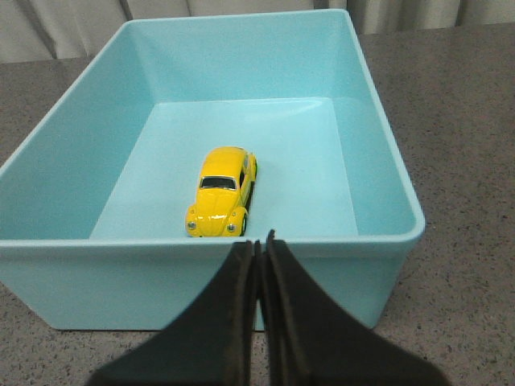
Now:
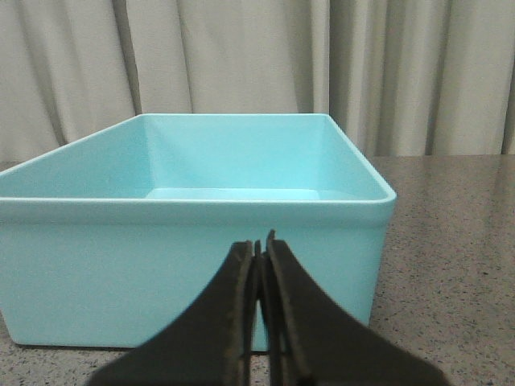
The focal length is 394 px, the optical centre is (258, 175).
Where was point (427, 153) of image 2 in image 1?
[458, 23]
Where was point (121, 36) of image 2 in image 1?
out of view
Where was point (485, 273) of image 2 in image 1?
[504, 217]
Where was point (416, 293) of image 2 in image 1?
[431, 248]
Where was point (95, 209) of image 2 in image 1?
[99, 250]
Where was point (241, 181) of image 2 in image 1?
[248, 90]
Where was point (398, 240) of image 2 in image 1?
[417, 169]
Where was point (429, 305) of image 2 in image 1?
[443, 264]
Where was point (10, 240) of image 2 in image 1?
[20, 271]
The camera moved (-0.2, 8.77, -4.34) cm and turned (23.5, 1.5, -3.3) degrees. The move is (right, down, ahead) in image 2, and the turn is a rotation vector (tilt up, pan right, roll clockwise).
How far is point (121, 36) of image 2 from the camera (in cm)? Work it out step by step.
Match in image 1: out of view, so can't triangulate
Depth by eye ~ 64.3 cm
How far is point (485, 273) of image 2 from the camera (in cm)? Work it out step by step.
Match in image 1: (504, 217)
Lens distortion: small
Without the rotation = (504, 217) rotated by (-23.5, -1.5, 3.3) degrees = (517, 413)
Disparity in y = 413 - 273 = 140 px
Pixels from centre = 413 - 175 = 238 px
Depth = (focal length * move down - pixels from centre * move ahead) / disparity = (394 * 8.77 - 238 * (-4.34)) / 140 = (3455.38 - (-1032.92)) / 140 = 4488.3 / 140 = 32.1 cm
